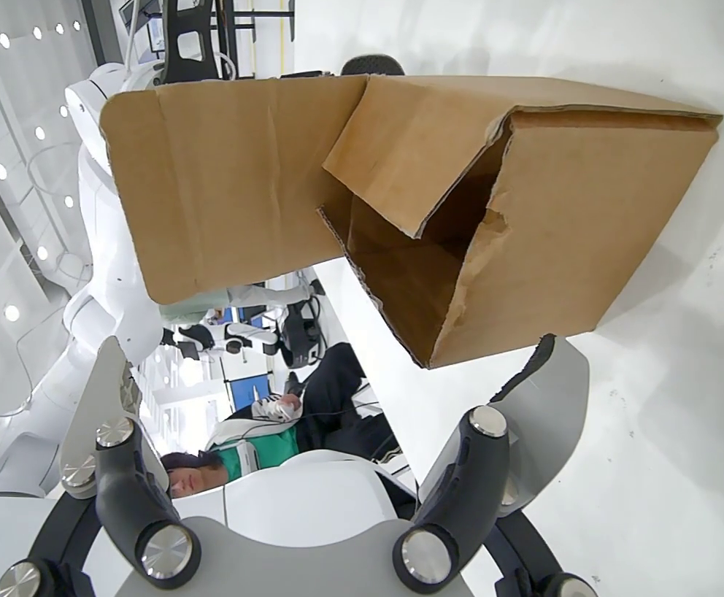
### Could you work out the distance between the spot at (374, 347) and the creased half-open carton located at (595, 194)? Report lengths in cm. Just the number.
31.0

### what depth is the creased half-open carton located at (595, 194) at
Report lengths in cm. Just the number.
10.4

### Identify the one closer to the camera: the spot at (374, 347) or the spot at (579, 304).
spot at (579, 304)

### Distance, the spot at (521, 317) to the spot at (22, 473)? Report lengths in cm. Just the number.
63.0

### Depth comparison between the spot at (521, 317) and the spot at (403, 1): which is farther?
spot at (403, 1)

